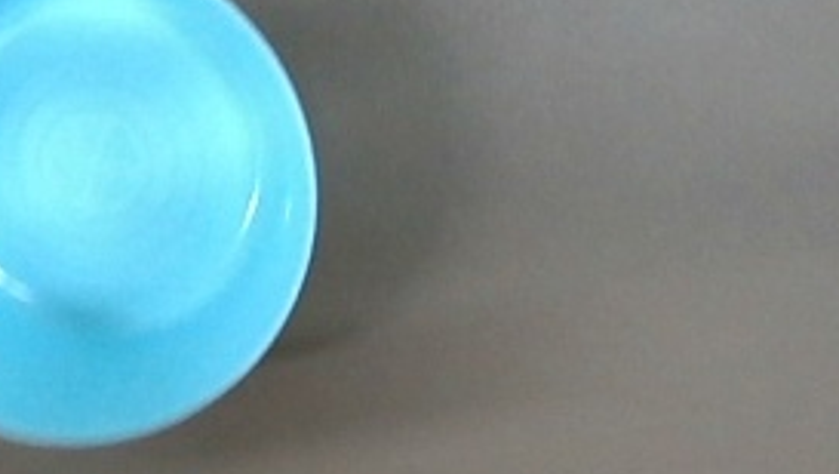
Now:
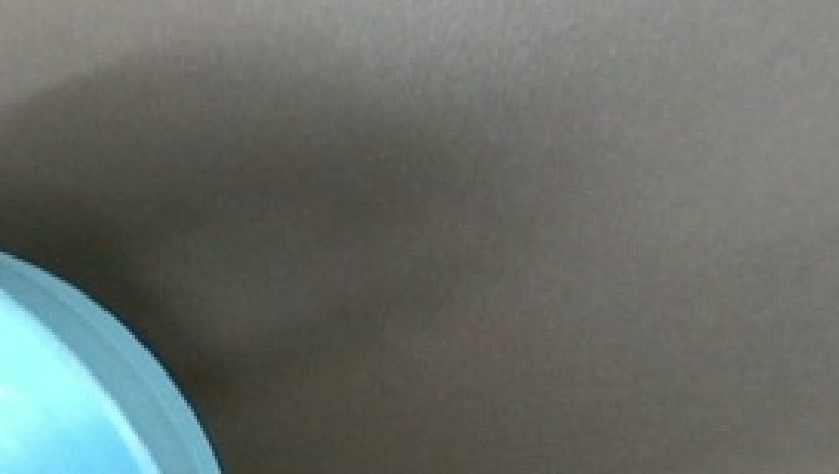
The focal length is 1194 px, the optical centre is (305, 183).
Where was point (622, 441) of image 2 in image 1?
[560, 93]
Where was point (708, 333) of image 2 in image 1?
[626, 35]
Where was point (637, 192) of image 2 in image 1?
out of view
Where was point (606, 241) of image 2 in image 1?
out of view
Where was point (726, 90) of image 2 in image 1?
out of view
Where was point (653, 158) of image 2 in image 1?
out of view
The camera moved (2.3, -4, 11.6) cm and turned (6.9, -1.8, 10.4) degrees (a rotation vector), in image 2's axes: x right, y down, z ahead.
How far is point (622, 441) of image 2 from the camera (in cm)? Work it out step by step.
Match in image 1: (560, 93)
Lens distortion: small
With the camera's turn undone = (560, 93) rotated by (-6.9, 1.8, -10.4) degrees = (591, 188)
Shift in y = 188 - 441 = -253 px
Pixels from centre = 188 - 183 = 5 px
Depth = (focal length × move down - pixels from centre × move ahead) / shift = (1194 × (-4) - 5 × 11.6) / (-253) = (-4776 - 58) / (-253) = -4834 / (-253) = 19.1 cm
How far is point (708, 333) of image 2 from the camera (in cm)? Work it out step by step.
Match in image 1: (626, 35)
Lens distortion: small
With the camera's turn undone = (626, 35) rotated by (-6.9, 1.8, -10.4) degrees = (644, 119)
Shift in y = 119 - 333 = -214 px
Pixels from centre = 119 - 183 = -64 px
Depth = (focal length × move down - pixels from centre × move ahead) / shift = (1194 × (-4) - (-64) × 11.6) / (-214) = (-4776 - (-742.4)) / (-214) = -4033.6 / (-214) = 18.8 cm
